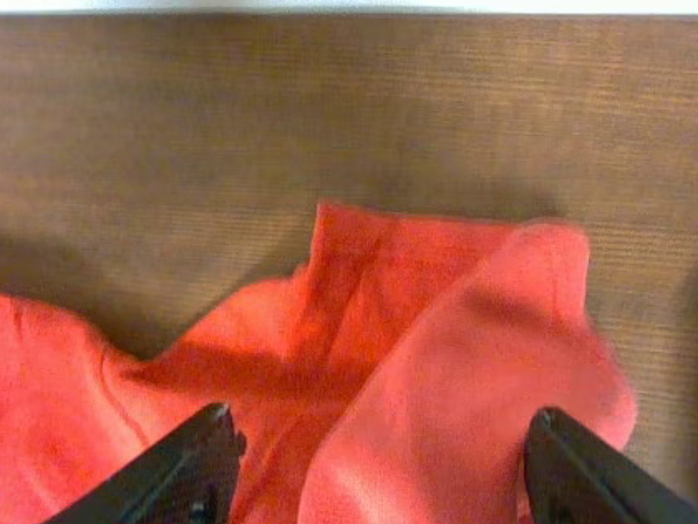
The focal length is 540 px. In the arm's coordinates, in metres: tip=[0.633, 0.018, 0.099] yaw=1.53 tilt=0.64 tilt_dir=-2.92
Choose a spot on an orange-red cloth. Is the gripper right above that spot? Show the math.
Orange-red cloth: pixel (415, 287)
Where the gripper would land: (433, 385)
Offset right in the picture ≈ -0.005 m
Offset up in the picture ≈ 0.035 m
Picture right, in the arm's axes = (cos(yaw), sin(yaw)) = (cos(1.53), sin(1.53)) = (0.041, 0.999)
Picture up, in the arm's axes = (-sin(yaw), cos(yaw)) = (-0.999, 0.041)
Move = offset right * picture right + offset up * picture up = -0.005 * (0.041, 0.999) + 0.035 * (-0.999, 0.041) = (-0.035, -0.004) m
New position = tip + move = (0.633, 0.018) + (-0.035, -0.004) = (0.598, 0.014) m
Distance to move = sqrt((-0.035)^2 + (-0.004)^2) = 0.035 m
Lined up (within 0.02 m)? 0.035 >= 0.02, so no
